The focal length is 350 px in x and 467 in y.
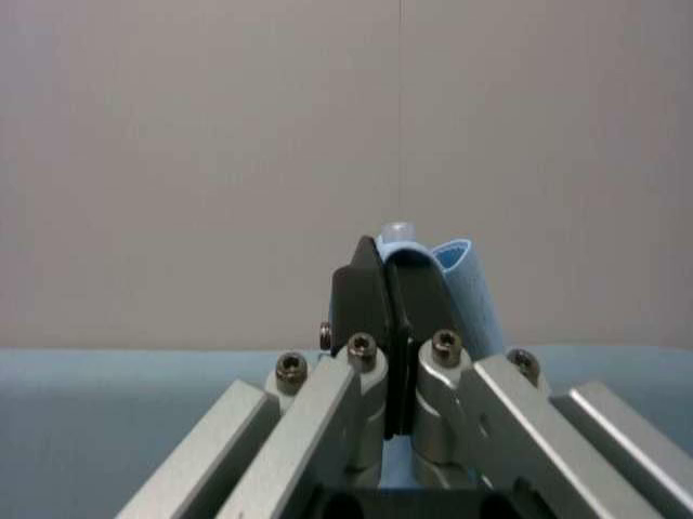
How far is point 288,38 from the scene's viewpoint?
65.4 centimetres

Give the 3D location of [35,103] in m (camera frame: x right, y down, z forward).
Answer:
(-0.573, -0.220, 0.650)

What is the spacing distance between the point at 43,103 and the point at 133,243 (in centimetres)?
25.1

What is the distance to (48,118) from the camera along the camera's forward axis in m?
0.653

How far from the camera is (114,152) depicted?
65.8cm

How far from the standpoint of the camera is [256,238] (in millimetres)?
675

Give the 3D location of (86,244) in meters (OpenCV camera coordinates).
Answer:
(-0.491, -0.024, 0.667)

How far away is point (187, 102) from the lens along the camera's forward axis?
25.79 inches

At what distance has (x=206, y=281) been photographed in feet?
2.217

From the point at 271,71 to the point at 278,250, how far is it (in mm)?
250

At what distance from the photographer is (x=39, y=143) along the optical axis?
2.152ft

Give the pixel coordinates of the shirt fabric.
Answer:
(460,282)

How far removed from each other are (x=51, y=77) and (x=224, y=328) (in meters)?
0.471

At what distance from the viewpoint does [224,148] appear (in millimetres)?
662

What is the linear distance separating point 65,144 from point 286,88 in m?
0.422
